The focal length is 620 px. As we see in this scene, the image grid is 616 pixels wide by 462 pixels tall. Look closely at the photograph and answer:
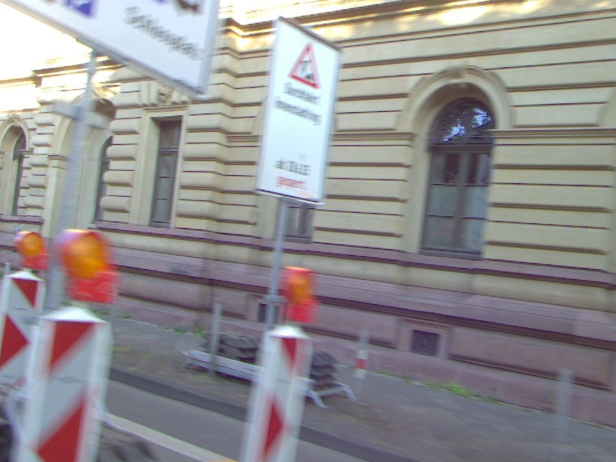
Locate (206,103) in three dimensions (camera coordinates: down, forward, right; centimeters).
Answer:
(-87, 453, -71)

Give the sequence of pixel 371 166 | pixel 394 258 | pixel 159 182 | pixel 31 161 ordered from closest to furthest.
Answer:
pixel 394 258 → pixel 371 166 → pixel 159 182 → pixel 31 161

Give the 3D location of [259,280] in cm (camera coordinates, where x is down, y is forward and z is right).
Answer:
(85, 1096, -86)

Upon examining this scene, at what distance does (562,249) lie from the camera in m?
8.08

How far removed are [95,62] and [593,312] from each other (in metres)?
6.57

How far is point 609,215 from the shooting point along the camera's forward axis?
7777 millimetres

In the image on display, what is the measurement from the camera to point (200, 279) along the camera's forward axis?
11.5 metres

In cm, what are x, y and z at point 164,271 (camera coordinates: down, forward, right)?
(76, 1196, -272)

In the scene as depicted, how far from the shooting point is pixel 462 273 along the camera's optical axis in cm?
926

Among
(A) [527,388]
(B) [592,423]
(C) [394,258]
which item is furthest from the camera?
(C) [394,258]

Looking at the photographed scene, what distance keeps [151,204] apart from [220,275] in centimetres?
283

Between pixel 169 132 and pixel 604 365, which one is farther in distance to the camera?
pixel 169 132

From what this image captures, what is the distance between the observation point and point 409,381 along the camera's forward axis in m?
8.80

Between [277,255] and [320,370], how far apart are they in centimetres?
464

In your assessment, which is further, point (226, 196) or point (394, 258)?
point (226, 196)

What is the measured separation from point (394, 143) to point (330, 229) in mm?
1734

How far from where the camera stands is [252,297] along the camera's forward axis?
36.4ft

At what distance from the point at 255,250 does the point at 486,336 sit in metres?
4.82

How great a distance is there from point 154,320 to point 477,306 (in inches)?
251

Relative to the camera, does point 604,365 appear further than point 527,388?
No

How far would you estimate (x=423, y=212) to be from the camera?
9.99 m

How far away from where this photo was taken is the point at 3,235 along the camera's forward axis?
19.2 m

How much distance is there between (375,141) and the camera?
396 inches
